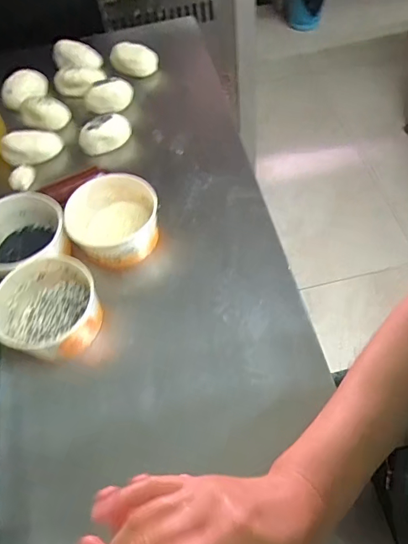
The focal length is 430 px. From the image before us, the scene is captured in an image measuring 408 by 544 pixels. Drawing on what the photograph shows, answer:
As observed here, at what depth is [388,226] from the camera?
166.7 cm

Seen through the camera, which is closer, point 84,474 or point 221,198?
point 84,474

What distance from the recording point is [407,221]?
66.16 inches

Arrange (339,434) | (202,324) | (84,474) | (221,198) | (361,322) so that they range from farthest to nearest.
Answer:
(361,322) → (221,198) → (202,324) → (84,474) → (339,434)

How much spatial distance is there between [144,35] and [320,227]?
0.92 metres

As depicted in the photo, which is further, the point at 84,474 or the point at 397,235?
the point at 397,235

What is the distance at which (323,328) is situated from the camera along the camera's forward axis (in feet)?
5.01

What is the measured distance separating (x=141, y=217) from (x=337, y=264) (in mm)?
1082

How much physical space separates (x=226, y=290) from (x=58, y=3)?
3.069 feet

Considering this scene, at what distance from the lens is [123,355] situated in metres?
0.59

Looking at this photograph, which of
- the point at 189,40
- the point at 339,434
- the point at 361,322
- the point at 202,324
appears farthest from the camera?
the point at 361,322

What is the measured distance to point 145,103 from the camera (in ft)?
2.83

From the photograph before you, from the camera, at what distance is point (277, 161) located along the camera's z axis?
1.84 metres

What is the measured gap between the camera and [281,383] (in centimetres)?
54.4

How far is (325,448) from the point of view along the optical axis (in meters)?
0.29

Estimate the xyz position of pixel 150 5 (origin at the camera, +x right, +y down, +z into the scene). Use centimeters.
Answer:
(-13.5, -67.4, 113.9)

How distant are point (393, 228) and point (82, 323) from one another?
1429 millimetres

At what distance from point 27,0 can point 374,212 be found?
1.33 m

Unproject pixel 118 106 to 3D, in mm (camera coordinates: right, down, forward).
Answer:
(-165, -317, 859)

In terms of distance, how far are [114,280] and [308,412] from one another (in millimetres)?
359

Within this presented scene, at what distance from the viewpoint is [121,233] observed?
748 mm

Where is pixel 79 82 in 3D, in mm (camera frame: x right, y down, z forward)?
(-248, -379, 898)

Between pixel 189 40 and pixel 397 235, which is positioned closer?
pixel 189 40
